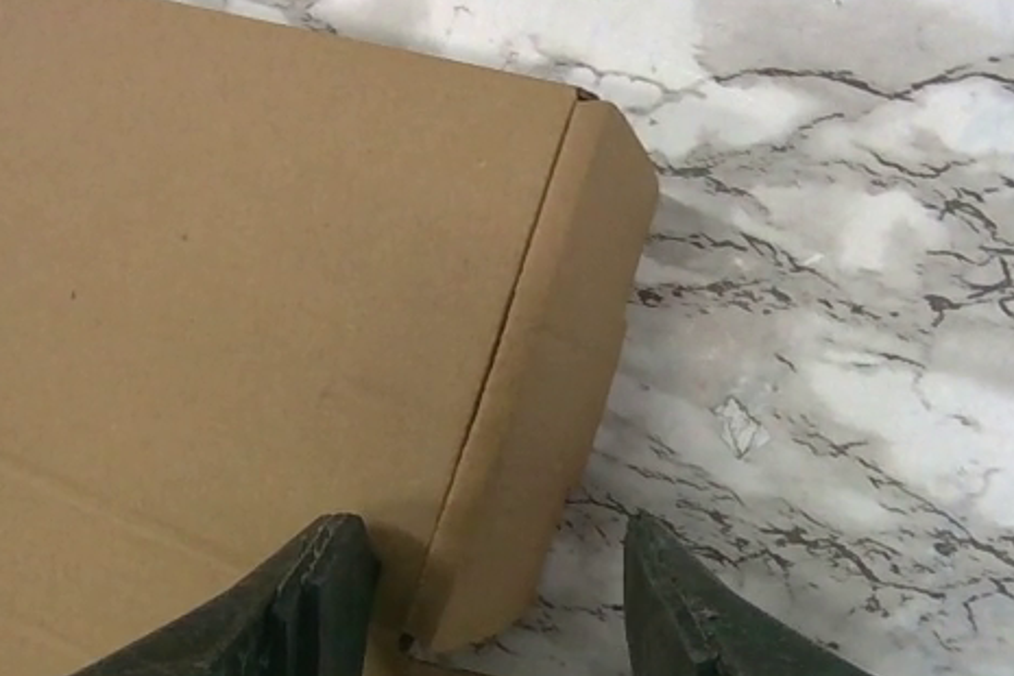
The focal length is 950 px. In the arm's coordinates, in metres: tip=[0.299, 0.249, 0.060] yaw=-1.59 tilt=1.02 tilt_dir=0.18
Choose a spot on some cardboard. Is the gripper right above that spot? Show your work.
Cardboard: pixel (197, 260)
Spot straight below the gripper: (502, 537)
Gap right in the image: about -0.052 m
Gap up in the image: about 0.048 m
Image right, in the arm's axes = (cos(yaw), sin(yaw)) = (cos(-1.59), sin(-1.59)) = (-0.019, -1.000)
Image up, in the arm's axes = (-sin(yaw), cos(yaw)) = (1.000, -0.019)
Move = gap right * image right + gap up * image up = -0.052 * (-0.019, -1.000) + 0.048 * (1.000, -0.019) = (0.049, 0.051) m
Target = tip + move = (0.299, 0.249) + (0.049, 0.051) = (0.348, 0.300) m
Length of the move = sqrt(0.049^2 + 0.051^2) = 0.071 m
Lined up (within 0.02 m)? 0.071 >= 0.02, so no
